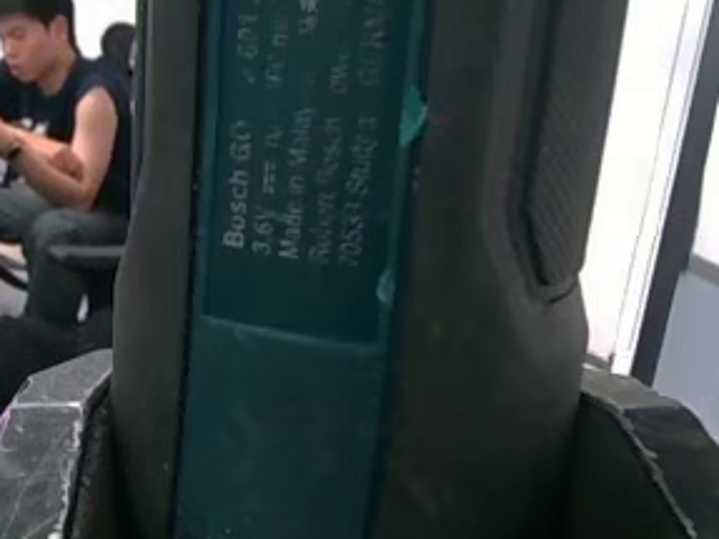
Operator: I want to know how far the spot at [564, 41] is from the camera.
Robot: Depth: 0.065 metres.
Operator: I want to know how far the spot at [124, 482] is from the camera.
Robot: Depth: 0.075 metres.
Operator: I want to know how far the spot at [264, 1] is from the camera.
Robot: Depth: 0.062 metres.
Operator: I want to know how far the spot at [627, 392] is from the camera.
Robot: Depth: 0.081 metres.
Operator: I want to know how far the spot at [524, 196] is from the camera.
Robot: Depth: 0.066 metres.
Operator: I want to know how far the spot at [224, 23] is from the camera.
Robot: Depth: 0.063 metres.
